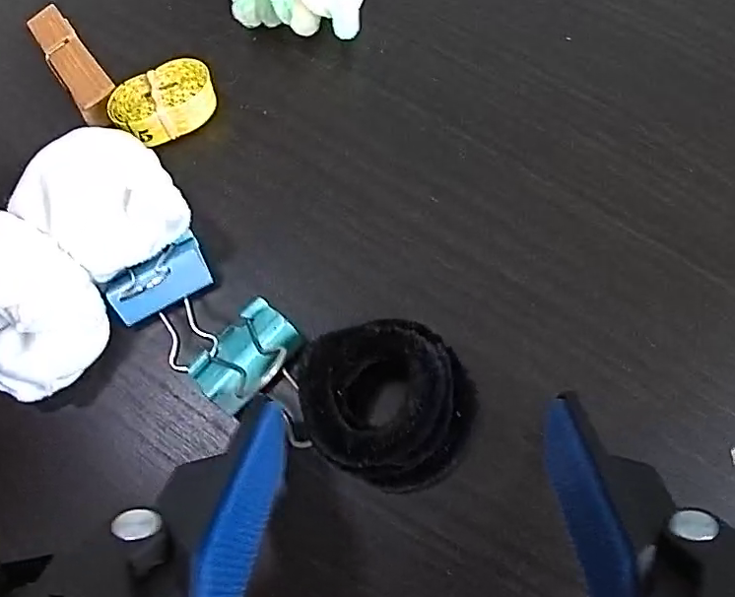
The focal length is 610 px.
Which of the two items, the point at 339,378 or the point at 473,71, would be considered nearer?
the point at 339,378

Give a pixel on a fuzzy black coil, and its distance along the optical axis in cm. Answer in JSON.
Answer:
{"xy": [385, 400], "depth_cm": 13.5}

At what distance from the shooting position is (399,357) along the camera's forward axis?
0.133 m

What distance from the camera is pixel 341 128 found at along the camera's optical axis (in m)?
0.162

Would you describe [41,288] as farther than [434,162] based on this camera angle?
No

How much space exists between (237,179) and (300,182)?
0.057 ft

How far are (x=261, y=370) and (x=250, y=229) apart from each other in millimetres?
39

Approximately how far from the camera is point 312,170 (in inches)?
6.23

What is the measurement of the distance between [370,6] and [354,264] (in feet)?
0.291

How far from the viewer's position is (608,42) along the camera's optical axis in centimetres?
16.7

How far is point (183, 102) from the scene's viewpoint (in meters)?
0.156

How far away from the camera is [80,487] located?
0.444ft

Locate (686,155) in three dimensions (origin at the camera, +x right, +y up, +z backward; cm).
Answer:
(9.0, 4.0, -15.2)

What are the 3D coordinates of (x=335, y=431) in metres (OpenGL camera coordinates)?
(-0.007, -0.028, -0.127)

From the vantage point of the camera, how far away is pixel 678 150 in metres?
0.153

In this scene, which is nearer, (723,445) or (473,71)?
(723,445)

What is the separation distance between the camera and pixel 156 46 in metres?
0.179

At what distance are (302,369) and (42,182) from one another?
0.246ft
